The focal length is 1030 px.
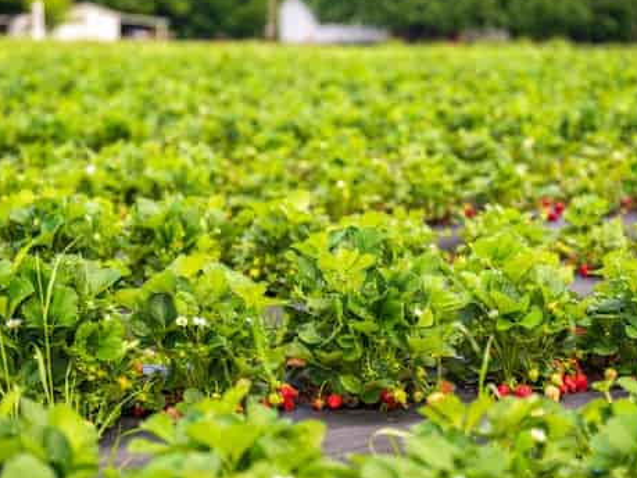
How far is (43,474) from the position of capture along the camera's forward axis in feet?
6.09

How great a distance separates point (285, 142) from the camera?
7325 mm

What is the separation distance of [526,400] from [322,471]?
506mm

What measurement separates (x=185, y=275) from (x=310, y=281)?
434mm

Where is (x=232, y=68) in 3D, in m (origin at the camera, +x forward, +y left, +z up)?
(14.53, 1.21, 2.39)

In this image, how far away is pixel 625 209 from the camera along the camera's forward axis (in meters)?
6.64

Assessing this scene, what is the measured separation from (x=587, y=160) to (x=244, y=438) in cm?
596

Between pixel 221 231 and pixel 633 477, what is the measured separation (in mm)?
2749

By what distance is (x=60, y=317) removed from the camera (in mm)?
2950

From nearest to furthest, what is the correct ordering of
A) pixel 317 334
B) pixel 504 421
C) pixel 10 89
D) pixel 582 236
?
pixel 504 421 < pixel 317 334 < pixel 582 236 < pixel 10 89

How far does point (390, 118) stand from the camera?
341 inches

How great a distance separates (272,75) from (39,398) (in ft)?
34.6

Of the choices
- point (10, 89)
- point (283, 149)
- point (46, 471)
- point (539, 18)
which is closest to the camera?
point (46, 471)

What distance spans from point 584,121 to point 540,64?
270 inches

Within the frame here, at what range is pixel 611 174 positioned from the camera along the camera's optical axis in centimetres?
687

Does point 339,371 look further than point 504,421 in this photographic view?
Yes

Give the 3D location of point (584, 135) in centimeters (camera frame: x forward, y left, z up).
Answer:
(853, -218, 85)

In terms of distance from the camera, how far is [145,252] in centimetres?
432

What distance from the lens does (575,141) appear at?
8.68 meters

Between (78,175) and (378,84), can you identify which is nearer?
(78,175)

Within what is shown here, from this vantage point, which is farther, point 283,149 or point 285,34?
point 285,34

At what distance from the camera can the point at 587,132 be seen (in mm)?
8654

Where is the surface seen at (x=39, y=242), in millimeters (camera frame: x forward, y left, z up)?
(3896, 1056, -13)
